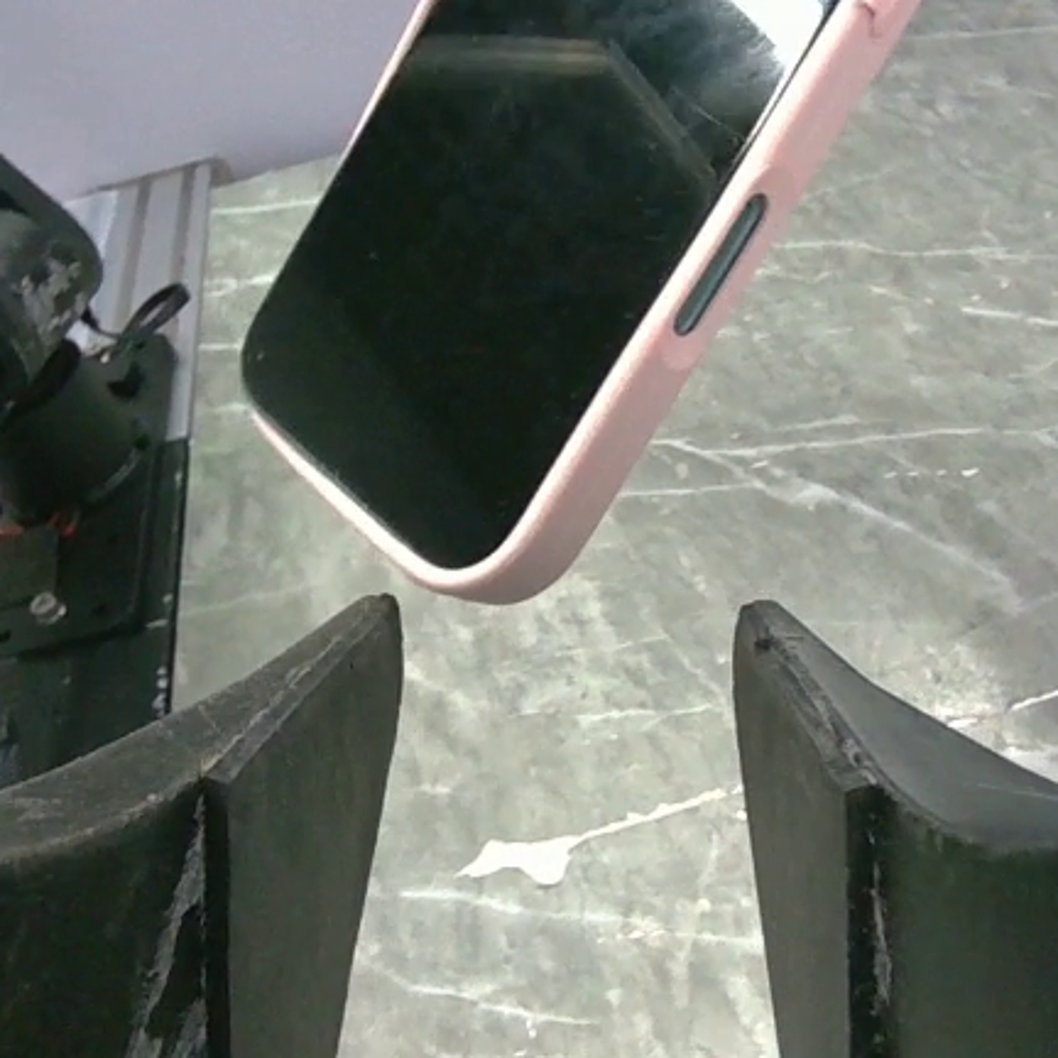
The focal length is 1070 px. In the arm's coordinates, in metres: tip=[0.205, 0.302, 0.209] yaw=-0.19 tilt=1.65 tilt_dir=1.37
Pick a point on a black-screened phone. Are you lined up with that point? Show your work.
Black-screened phone: pixel (557, 228)
Spot straight below the gripper: (568, 623)
Error right in the image ≈ 0.007 m
Error up in the image ≈ 0.028 m
Image right, in the arm's axes = (cos(yaw), sin(yaw)) = (cos(-0.19), sin(-0.19)) = (0.982, -0.189)
Image up, in the arm's axes = (-sin(yaw), cos(yaw)) = (0.189, 0.982)
Move = error right × image right + error up × image up = 0.007 × (0.982, -0.189) + 0.028 × (0.189, 0.982) = (0.012, 0.026) m
Goal = tip + move = (0.205, 0.302) + (0.012, 0.026) = (0.217, 0.328) m
Distance to move = √(0.012² + 0.026²) = 0.029 m
Lined up (within 0.02 m)? 0.029 ≥ 0.02, so no
